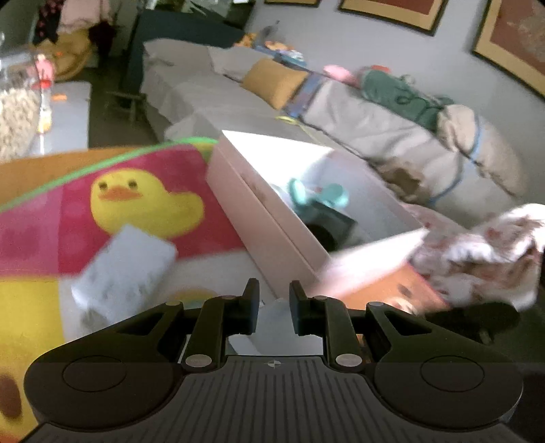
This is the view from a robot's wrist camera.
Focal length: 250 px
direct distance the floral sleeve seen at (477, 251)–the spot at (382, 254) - 32 cm
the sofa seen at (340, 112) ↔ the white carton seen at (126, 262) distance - 117 cm
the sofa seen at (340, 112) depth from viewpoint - 110 cm
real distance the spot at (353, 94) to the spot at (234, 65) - 106 cm
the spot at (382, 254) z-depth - 22 cm
